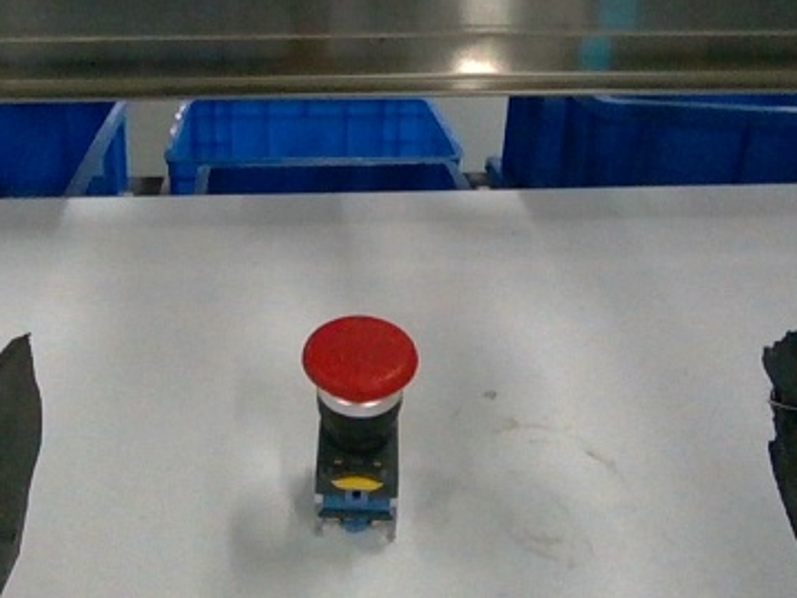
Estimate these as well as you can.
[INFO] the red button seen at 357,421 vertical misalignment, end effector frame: 14 centimetres down
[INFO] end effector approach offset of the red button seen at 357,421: 14 centimetres
